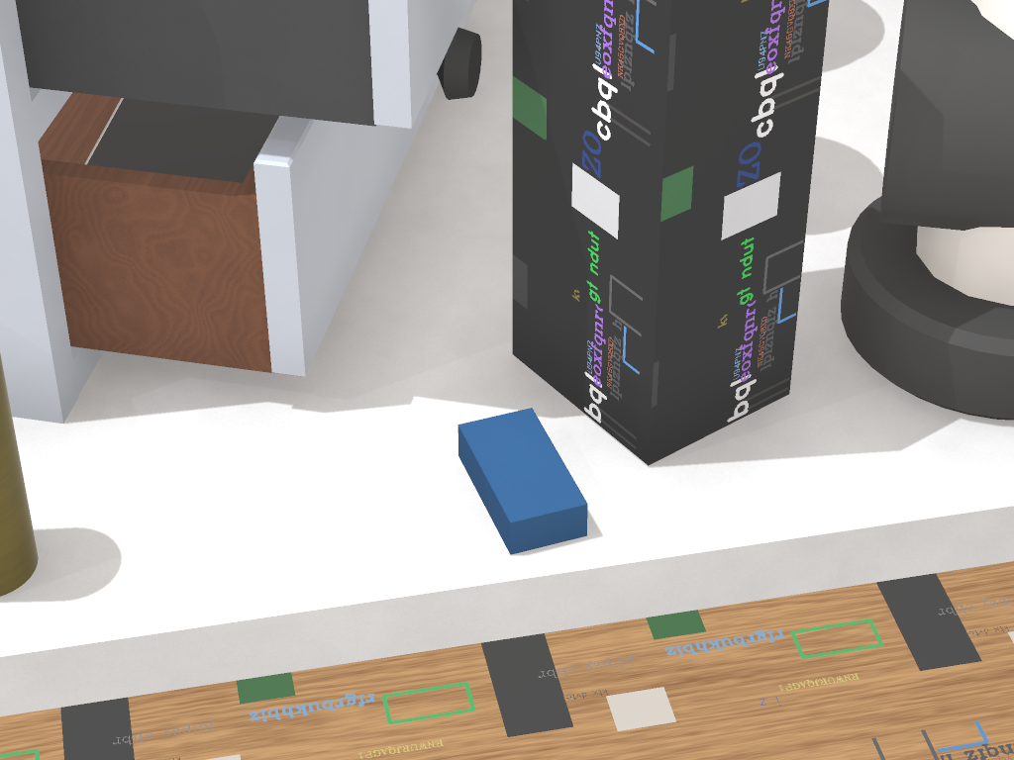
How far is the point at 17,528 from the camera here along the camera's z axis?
684 millimetres

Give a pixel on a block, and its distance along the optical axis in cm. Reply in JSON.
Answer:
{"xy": [522, 481], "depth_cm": 71.4}

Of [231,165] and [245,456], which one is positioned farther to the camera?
[231,165]

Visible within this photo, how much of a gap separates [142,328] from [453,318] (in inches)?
4.62

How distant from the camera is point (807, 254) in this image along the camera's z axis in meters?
0.839

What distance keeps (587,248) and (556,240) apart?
0.018 meters

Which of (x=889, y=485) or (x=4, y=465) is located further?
(x=889, y=485)

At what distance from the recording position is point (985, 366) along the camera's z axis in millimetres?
744

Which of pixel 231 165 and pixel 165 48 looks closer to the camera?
pixel 165 48

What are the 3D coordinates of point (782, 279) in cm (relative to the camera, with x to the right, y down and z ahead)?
(9.2, -3.4, 73.4)

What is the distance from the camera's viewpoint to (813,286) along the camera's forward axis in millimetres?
823

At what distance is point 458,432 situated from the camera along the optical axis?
739mm

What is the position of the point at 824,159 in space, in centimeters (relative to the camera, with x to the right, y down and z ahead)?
(12.9, -9.0, 89.1)

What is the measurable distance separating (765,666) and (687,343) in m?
0.854

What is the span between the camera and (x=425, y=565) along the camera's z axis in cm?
70.5

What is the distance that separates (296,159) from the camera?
707 mm

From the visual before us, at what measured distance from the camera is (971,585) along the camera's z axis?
160.1 centimetres

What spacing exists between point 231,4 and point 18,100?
0.248ft
